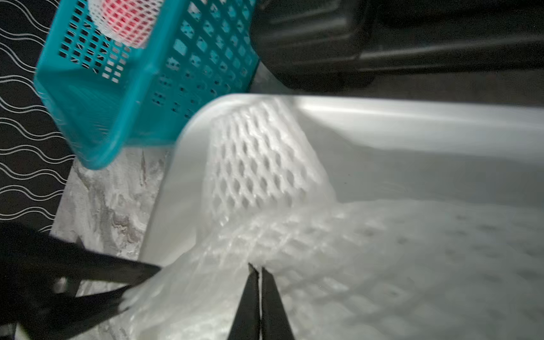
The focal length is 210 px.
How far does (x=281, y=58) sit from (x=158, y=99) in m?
0.08

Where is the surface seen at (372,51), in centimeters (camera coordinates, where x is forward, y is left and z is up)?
(10.6, -4.9, 5.4)

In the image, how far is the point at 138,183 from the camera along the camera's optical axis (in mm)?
277

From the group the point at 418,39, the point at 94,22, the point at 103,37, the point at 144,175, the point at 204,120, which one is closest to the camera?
the point at 418,39

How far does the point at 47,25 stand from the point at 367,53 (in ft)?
2.02

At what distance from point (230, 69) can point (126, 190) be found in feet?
0.77

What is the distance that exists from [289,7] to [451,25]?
0.07m

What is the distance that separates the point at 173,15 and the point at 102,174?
1.103ft

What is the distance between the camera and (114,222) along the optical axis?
292mm

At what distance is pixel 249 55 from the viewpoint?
0.574ft

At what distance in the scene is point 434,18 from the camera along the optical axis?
99mm

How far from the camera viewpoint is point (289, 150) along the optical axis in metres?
0.10

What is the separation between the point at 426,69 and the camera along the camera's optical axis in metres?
0.10

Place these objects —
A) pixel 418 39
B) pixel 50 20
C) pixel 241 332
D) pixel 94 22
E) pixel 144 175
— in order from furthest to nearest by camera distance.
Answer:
1. pixel 50 20
2. pixel 94 22
3. pixel 144 175
4. pixel 418 39
5. pixel 241 332

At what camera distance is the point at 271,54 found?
0.13 metres

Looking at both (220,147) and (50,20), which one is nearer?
(220,147)

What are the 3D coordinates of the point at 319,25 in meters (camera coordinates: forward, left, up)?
(0.104, -0.023, 0.066)

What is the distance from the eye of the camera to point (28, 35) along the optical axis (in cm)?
38.2

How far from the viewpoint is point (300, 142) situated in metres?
0.10

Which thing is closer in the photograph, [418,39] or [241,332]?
[241,332]

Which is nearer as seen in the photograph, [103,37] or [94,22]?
[94,22]

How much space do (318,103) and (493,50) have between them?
0.07 meters

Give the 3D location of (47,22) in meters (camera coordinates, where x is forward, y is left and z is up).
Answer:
(0.398, 0.448, 0.275)
